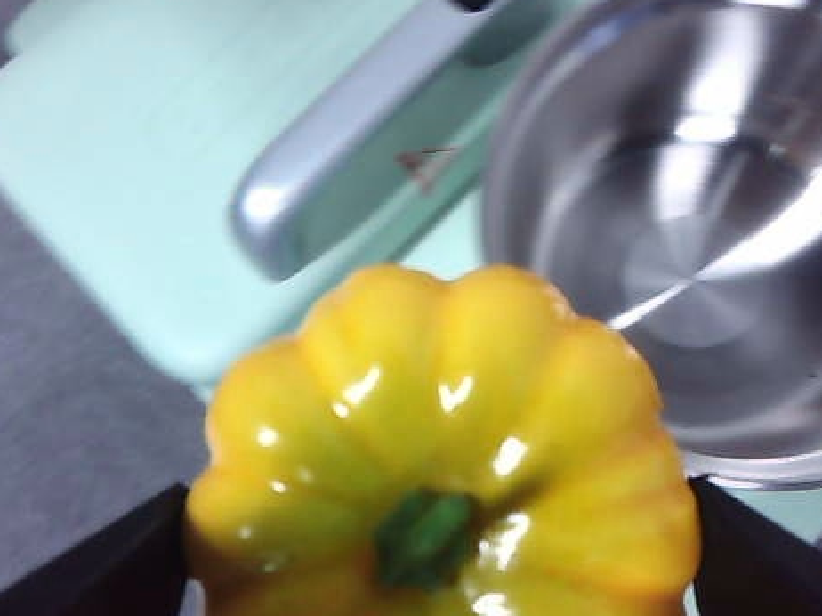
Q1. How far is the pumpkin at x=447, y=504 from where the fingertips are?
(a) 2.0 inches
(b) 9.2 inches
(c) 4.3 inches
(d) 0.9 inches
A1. d

